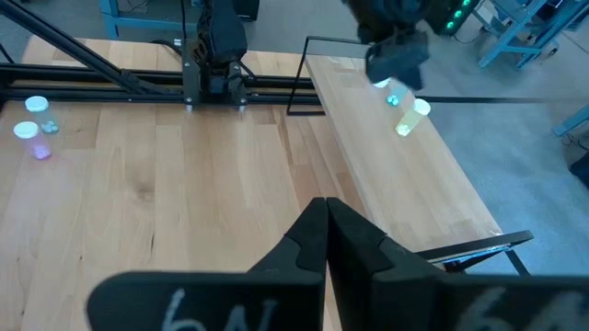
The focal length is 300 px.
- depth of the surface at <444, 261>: 34.0 cm
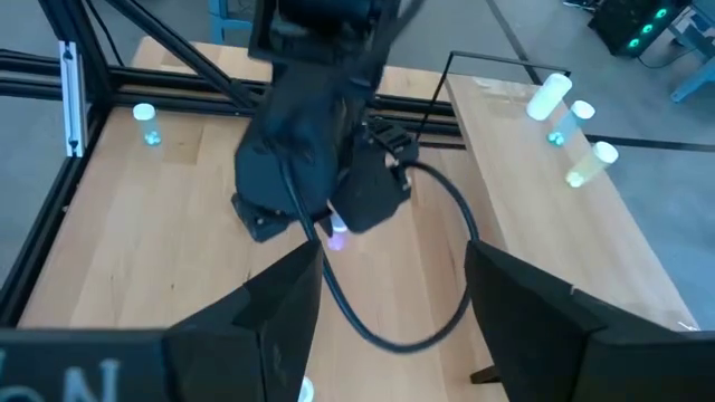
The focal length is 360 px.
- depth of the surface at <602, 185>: 47.2 cm
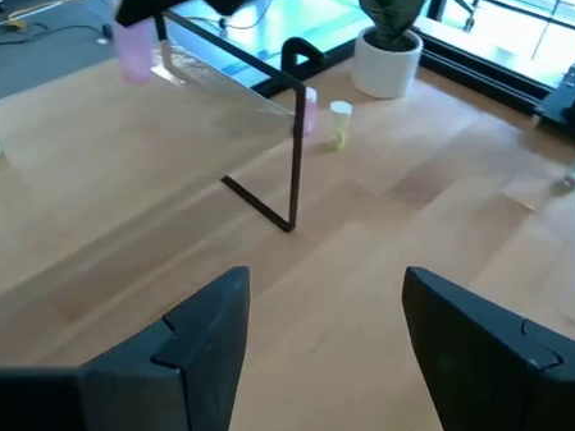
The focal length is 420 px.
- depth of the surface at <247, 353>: 36.8 cm
